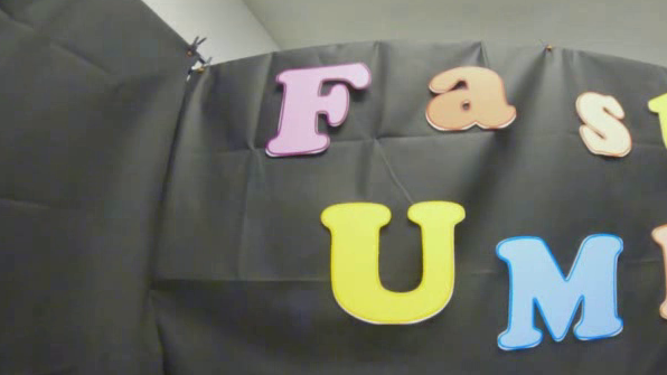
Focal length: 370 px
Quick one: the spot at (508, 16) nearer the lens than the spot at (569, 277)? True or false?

false

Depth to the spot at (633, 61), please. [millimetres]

~961 mm

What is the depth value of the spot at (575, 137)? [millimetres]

~874 mm

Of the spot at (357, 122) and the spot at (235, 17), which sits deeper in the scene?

the spot at (235, 17)

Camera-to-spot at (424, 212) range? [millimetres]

~870 mm

